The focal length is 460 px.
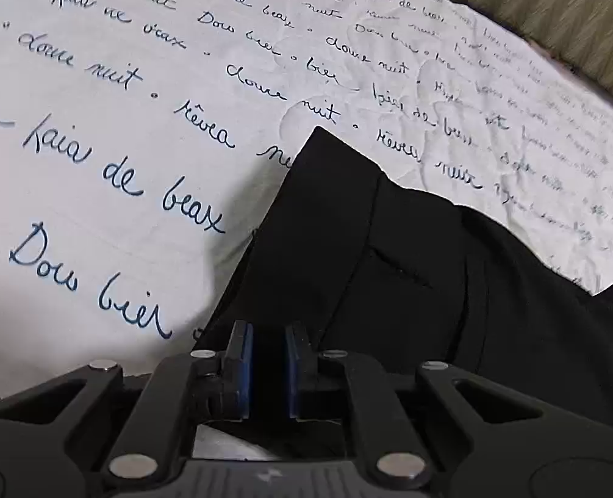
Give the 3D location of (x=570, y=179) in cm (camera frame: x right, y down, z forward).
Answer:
(29.2, -7.2, 44.0)

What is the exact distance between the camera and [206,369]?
0.101 m

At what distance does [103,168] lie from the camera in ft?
0.705

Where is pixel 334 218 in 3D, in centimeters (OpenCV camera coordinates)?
(1.3, -1.4, 21.1)

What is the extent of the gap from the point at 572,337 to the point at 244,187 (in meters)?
0.214

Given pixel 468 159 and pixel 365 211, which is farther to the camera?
pixel 468 159

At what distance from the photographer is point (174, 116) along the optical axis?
255mm

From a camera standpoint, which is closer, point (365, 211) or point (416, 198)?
point (365, 211)

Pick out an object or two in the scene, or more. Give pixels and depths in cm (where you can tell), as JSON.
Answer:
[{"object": "black pants", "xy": [443, 281]}, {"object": "script-printed bedsheet", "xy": [41, 158], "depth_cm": 19.8}]

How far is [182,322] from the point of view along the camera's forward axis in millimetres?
189

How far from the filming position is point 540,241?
0.338 metres

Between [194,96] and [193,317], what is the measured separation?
0.498 feet

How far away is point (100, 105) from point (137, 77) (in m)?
0.038

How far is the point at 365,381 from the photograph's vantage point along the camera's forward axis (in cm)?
9.1

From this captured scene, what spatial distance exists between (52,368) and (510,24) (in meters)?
1.161

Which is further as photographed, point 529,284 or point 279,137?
point 279,137

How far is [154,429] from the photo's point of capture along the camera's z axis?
69 millimetres

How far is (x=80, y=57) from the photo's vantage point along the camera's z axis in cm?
24.8
